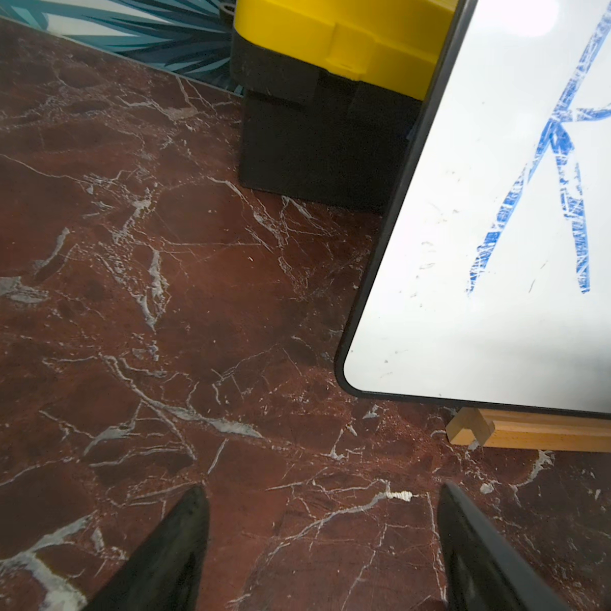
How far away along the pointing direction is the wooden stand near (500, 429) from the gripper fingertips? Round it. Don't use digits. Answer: Four inches.
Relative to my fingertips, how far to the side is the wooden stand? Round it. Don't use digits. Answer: Right five inches.
